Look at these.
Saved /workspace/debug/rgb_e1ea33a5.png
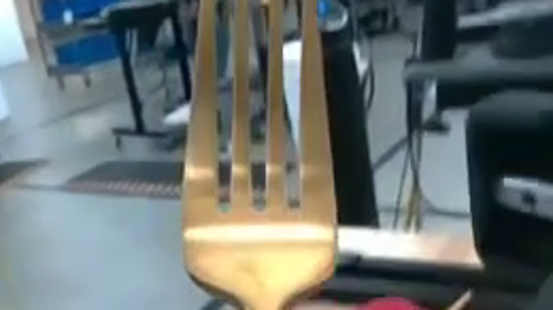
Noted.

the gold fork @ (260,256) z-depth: 0.1 m
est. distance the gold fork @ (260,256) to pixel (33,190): 4.4 m
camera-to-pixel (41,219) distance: 3.7 m
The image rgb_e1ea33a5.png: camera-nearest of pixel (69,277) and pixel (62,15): pixel (69,277)
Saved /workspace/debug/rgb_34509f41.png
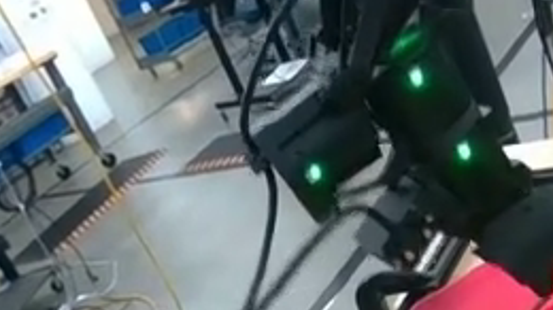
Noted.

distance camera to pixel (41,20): 5.7 m
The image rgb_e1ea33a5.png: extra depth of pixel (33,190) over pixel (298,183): 4.1 m
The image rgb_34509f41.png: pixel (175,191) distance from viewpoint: 4.1 m
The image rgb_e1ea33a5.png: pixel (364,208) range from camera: 2.0 m
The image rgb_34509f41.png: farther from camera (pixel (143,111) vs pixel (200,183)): pixel (143,111)
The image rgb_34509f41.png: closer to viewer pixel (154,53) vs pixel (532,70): pixel (532,70)
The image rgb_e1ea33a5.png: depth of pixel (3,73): 5.8 m
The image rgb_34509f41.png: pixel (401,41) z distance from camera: 0.4 m
